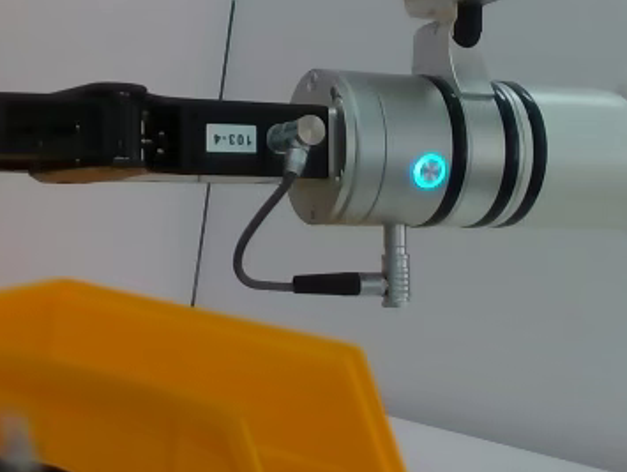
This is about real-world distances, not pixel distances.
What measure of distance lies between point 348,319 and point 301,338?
0.34 meters

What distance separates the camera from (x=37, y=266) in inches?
27.40

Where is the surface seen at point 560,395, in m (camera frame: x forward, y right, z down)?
(0.832, 0.189, 0.121)

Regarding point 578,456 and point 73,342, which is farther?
point 578,456

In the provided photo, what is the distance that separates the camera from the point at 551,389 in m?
0.83

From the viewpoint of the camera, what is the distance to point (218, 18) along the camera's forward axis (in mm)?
880

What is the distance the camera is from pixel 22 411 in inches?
18.12

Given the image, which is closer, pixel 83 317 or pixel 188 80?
pixel 83 317

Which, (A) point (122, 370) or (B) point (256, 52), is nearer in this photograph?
(A) point (122, 370)

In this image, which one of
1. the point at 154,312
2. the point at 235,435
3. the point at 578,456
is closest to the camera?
the point at 235,435

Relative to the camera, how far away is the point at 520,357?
839 mm

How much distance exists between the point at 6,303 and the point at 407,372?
39.9 centimetres

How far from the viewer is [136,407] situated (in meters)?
0.44

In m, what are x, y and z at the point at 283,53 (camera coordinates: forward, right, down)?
(0.887, -0.025, -0.152)

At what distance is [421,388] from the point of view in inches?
34.12

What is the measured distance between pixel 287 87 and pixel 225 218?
0.405 feet

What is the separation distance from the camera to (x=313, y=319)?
89.5 centimetres

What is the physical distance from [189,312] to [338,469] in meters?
0.11

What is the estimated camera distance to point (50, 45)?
0.66m

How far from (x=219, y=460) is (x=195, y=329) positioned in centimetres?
14.7

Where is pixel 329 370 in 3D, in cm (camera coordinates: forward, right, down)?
(53.9, 0.8, 6.7)

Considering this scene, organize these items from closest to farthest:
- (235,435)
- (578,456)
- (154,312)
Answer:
(235,435)
(154,312)
(578,456)

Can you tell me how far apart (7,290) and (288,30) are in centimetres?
40.5
